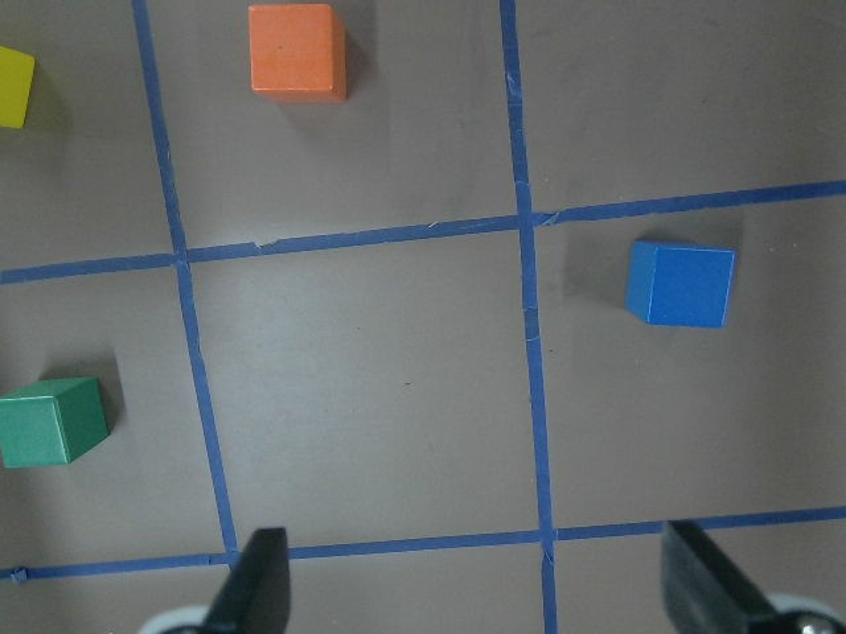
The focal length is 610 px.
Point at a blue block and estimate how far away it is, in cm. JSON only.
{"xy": [680, 283], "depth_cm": 37.7}
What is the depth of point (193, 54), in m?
0.411
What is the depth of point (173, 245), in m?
0.437
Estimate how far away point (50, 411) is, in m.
0.411
